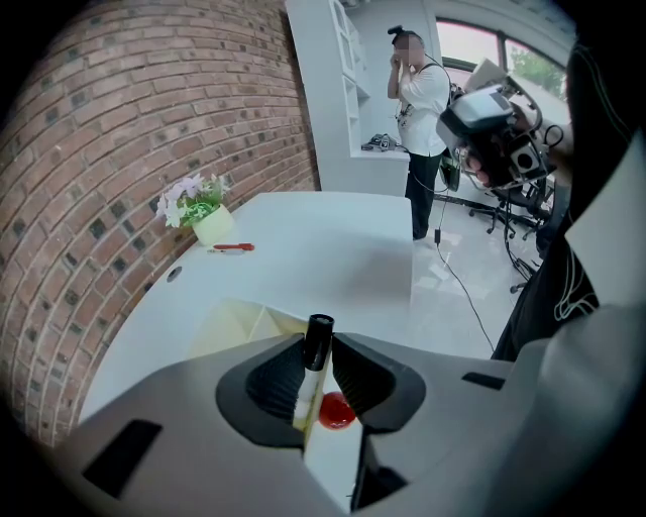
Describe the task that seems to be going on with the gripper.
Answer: The gripper seems to be picking up or putting down a marker at a small compartmented container.
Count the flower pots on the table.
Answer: One flower pot
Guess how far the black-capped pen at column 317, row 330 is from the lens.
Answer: 100 mm
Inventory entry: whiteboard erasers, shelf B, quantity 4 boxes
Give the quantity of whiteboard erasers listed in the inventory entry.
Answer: 4 boxes
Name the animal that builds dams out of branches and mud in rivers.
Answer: The beaver
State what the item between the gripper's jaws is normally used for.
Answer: It is normally used for writing or drawing.
